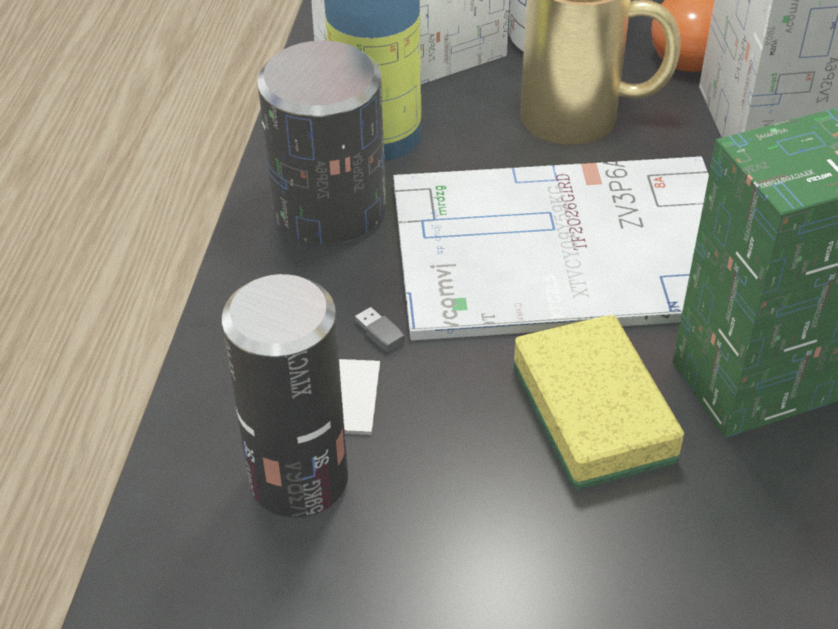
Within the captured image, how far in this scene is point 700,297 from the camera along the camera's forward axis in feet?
2.311

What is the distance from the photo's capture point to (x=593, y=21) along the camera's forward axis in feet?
2.736

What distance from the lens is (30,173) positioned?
6.856ft

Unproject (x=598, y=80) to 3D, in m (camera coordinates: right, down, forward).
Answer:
(0.120, -0.156, 0.870)

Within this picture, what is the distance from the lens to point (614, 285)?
0.794 meters

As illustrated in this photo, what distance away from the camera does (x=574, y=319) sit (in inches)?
30.56

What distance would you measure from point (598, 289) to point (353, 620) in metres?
0.263

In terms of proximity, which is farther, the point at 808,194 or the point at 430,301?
the point at 430,301

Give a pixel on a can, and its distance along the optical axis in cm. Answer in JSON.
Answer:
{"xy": [324, 141], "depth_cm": 77.0}

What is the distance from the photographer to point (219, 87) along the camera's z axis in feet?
7.372

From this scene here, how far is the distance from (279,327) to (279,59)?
0.249 m

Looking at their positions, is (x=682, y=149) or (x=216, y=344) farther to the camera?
(x=682, y=149)

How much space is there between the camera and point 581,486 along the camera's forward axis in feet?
2.286

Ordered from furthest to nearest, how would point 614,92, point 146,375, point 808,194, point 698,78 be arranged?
1. point 146,375
2. point 698,78
3. point 614,92
4. point 808,194

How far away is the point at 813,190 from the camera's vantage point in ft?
2.018

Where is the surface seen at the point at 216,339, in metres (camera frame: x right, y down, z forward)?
(-0.121, 0.015, 0.778)

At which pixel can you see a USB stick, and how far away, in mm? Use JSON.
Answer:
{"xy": [380, 329], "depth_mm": 771}

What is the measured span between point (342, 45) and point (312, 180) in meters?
0.085

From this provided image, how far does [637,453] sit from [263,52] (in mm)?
1757
